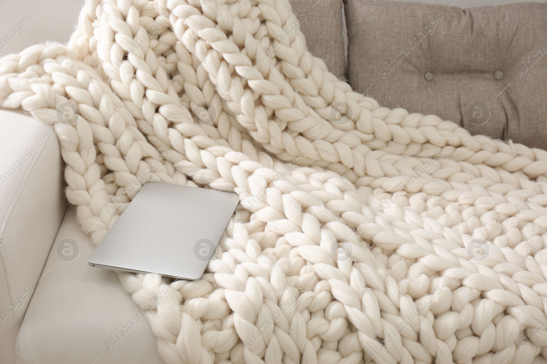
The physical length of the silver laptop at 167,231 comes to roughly 340 mm.
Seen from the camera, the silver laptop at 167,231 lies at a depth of 1101 mm.
